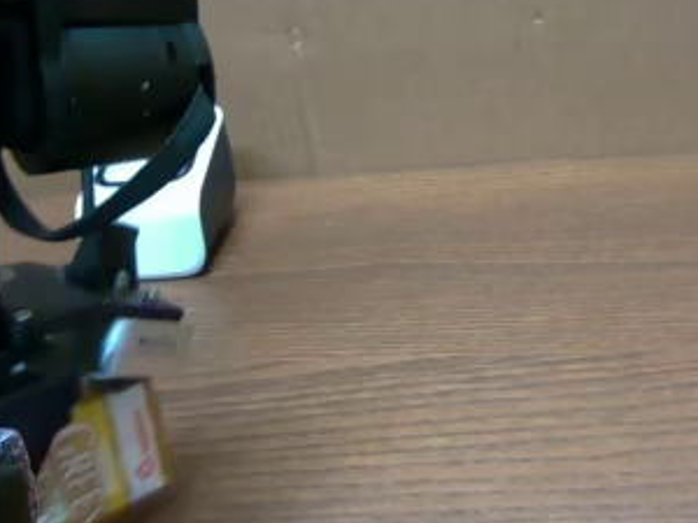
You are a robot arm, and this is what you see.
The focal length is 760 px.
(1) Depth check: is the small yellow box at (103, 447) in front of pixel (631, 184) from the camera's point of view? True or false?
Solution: True
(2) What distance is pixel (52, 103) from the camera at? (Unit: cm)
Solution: 22.3
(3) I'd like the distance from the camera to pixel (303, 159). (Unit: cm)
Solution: 64.9
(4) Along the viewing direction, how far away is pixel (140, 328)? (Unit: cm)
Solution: 29.4
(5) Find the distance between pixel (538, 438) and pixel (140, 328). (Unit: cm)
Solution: 18.1
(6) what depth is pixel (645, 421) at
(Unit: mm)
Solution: 342
